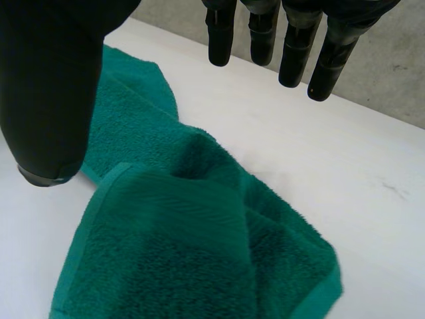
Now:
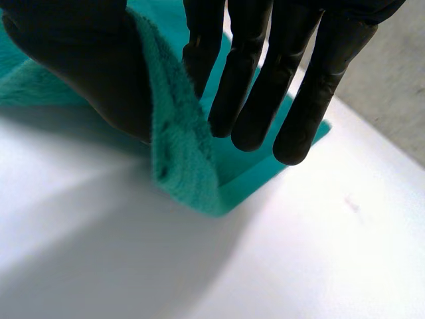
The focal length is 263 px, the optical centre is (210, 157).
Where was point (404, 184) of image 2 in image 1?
[414, 150]
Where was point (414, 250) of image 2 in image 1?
out of view
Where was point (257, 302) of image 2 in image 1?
[371, 281]
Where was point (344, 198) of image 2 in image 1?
[381, 183]
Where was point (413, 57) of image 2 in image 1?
[381, 43]
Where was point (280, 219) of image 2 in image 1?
[352, 218]
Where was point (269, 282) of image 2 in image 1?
[371, 264]
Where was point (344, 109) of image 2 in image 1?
[339, 101]
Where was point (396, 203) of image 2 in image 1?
[416, 171]
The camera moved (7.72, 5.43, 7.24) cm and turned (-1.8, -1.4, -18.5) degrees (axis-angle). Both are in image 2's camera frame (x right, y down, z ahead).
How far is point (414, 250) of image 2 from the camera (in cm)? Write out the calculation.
In image 1: out of view, so can't triangulate
Depth by eye ≈ 27.2 cm
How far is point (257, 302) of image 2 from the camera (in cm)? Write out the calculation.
In image 1: (371, 281)
Lens distortion: small
Without the rotation = (371, 281) rotated by (1.8, 1.4, 18.5) degrees = (331, 318)
Disparity in x = 331 - 257 = 74 px
Pixels from centre = 331 - 210 = 121 px
Depth = (focal length * move right - pixels from centre * move ahead) / disparity = (263 * 7.72 - 121 * 7.24) / 74 = (2030.36 - 876.04) / 74 = 1154.32 / 74 = 15.6 cm
